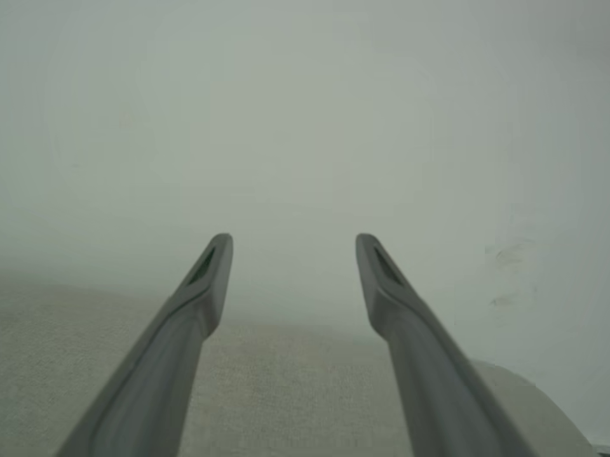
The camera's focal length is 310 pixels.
Input: Is the point at (218, 362) set back farther from the camera than the wall seen at (291, 126)? Write 1 for yes and 0 for no.
Output: 0
Input: distance camera the point at (155, 61)
Output: I'd estimate 525 millimeters.
Input: How long would a straight line from the point at (218, 362) to the wall seen at (291, 126) be?
Output: About 386 millimeters.
Input: Let me know the depth of the point at (607, 118).
Output: Approximately 487 millimeters.
Input: Depth to the point at (255, 314), please.
Output: Estimated at 632 millimeters.
Input: Judging from the image, how far is the point at (149, 131) from the point at (88, 113)?
Output: My estimate is 129 millimeters.
Input: How far does the point at (607, 118) sit from the point at (155, 61)?
Output: Just about 752 millimeters.
Input: Estimate the camera's range to the point at (149, 131).
Output: Looks like 556 millimeters.
